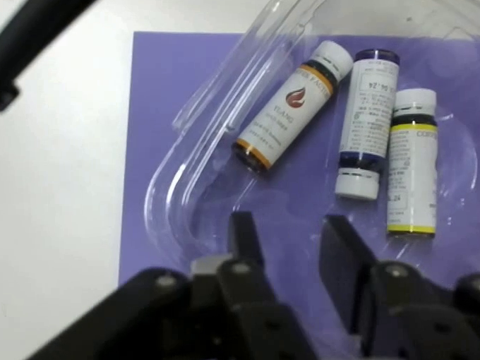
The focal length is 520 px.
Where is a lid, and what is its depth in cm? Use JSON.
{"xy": [331, 54], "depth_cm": 28.5}
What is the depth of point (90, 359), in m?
0.093
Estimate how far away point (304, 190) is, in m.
0.291
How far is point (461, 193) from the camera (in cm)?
28.9
